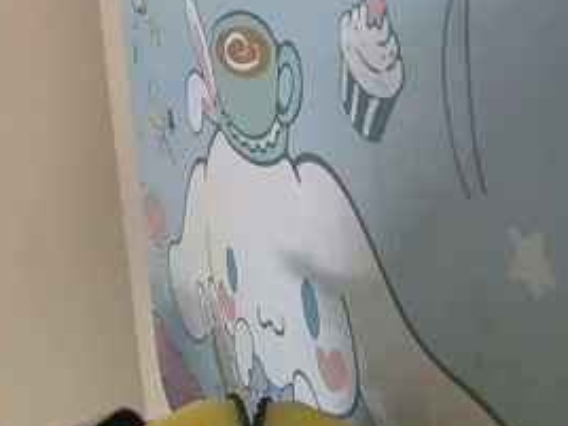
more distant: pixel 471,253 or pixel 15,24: pixel 15,24
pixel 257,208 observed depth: 121 millimetres
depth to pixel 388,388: 92 millimetres
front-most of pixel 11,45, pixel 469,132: pixel 469,132
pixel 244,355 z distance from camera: 134 millimetres
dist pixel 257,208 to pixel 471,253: 50 millimetres
